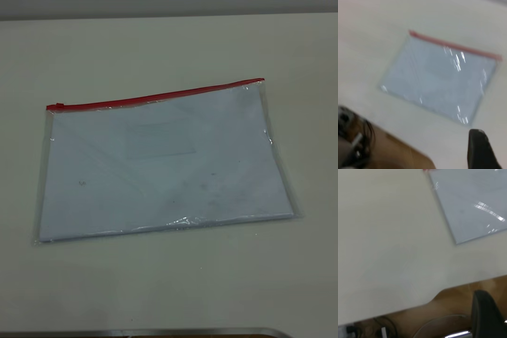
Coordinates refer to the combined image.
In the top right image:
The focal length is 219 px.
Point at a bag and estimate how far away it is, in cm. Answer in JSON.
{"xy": [440, 79], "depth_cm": 66.4}
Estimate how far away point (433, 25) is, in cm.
75.3
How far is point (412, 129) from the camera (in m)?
0.620
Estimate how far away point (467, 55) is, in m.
0.680
